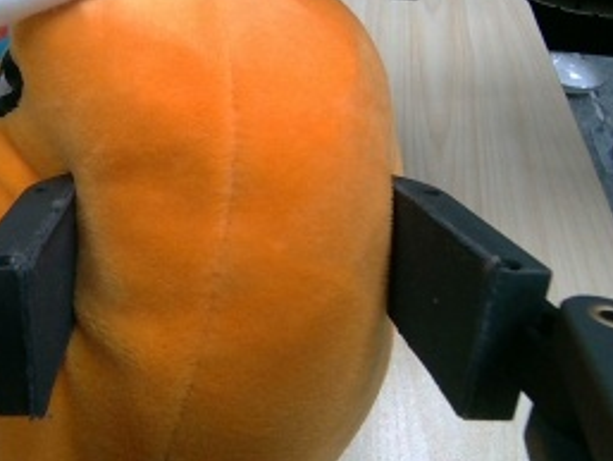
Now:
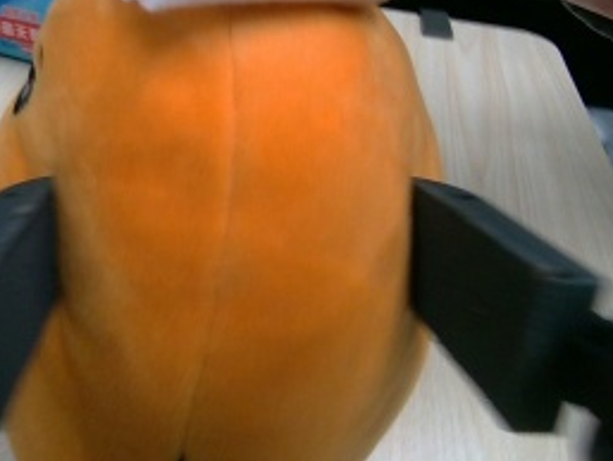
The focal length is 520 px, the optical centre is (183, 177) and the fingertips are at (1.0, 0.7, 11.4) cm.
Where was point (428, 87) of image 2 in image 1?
[390, 51]
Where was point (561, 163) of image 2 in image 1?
[525, 127]
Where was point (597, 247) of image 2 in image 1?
[557, 214]
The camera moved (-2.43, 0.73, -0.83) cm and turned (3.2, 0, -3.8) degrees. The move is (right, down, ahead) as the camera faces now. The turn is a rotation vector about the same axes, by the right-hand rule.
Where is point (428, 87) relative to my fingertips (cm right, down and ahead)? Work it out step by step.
In image 1: (390, 51)
Lens distortion: small
Without the rotation = (390, 51) rotated by (-3.2, 0, 3.8) degrees = (395, 95)
Disparity in x = 395 - 428 = -33 px
Pixels from centre = 395 - 183 = 212 px
Depth = (focal length * move right - pixels from centre * move ahead) / disparity = (520 * (-2.43) - 212 * (-0.83)) / (-33) = (-1263.6 - (-175.96)) / (-33) = -1087.64 / (-33) = 33.0 cm
Right of the camera = (x - centre x) * depth / focal length = (428 - 183) * 33.0 / 520 = 15.5 cm
Down from the camera = (y - centre y) * depth / focal length = (87 - 177) * 33.0 / 520 = -5.7 cm
Offset = (right, down, depth) - fingertips = (15.5, -5.7, 33.0) - (1.0, 0.7, 11.4) = (14.5, -6.4, 21.6) cm
If I closed now, would that point be between the fingertips? no
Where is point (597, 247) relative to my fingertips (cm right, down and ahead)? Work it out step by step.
In image 1: (557, 214)
Lens distortion: small
Without the rotation = (557, 214) rotated by (-3.2, 0, 3.8) degrees = (555, 268)
Disparity in x = 555 - 597 = -42 px
Pixels from centre = 555 - 183 = 372 px
Depth = (focal length * move right - pixels from centre * move ahead) / disparity = (520 * (-2.43) - 372 * (-0.83)) / (-42) = (-1263.6 - (-308.76)) / (-42) = -954.84 / (-42) = 22.7 cm
Right of the camera ~ 18.3 cm
Down from the camera ~ 3.1 cm
Offset = (right, down, depth) - fingertips = (18.3, 3.1, 22.7) - (1.0, 0.7, 11.4) = (17.3, 2.4, 11.3) cm
If I closed now, would that point be between the fingertips? no
